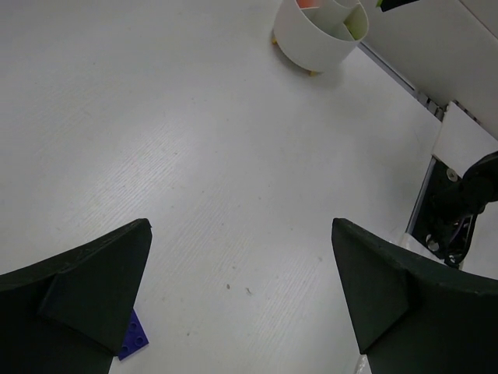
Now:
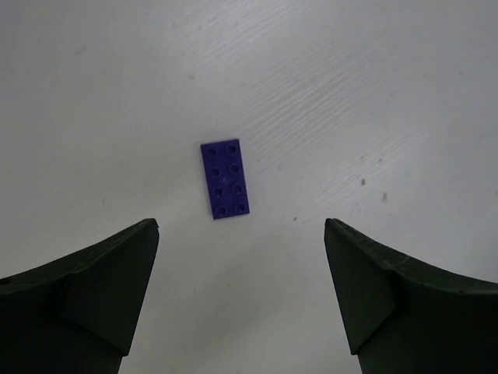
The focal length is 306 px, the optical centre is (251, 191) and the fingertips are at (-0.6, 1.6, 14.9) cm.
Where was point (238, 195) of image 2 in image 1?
[135, 331]
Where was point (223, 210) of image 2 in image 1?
[126, 349]
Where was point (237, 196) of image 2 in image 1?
[134, 332]
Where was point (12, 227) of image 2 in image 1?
out of view
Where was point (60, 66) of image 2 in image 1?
out of view
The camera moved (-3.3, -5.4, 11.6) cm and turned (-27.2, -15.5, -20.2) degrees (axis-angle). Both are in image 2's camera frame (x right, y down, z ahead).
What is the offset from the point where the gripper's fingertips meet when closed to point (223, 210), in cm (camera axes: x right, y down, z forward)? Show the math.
In image 1: (126, 349)
Lens distortion: small
Without the rotation = (126, 349) rotated by (27.2, 15.5, 20.2) degrees = (206, 158)
Disparity in y = 158 - 210 = -52 px
Pixels from centre = 158 - 191 = -33 px
Depth = (focal length × move down - pixels from centre × move ahead) / disparity = (306 × (-5.4) - (-33) × 11.6) / (-52) = (-1652.4 - (-382.8)) / (-52) = -1269.6 / (-52) = 24.4 cm
Right of the camera = (x - centre x) × depth / focal length = (223 - 251) × 24.4 / 306 = -2.2 cm
Down from the camera = (y - centre y) × depth / focal length = (210 - 191) × 24.4 / 306 = 1.5 cm
Offset = (right, down, depth) - fingertips = (-2.2, 1.5, 24.4) - (-0.6, 1.6, 14.9) = (-1.6, -0.1, 9.5) cm
Is that point where the fingertips would close? no
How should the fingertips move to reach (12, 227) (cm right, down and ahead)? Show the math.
In image 1: out of view, so can't triangulate
Estimated depth ≈ 24.0 cm
Right of the camera ≈ -19.1 cm
Down from the camera ≈ 2.8 cm
Offset = (right, down, depth) - fingertips = (-19.1, 2.8, 24.0) - (-0.6, 1.6, 14.9) = (-18.5, 1.2, 9.1) cm
Is that point where the fingertips would close? no
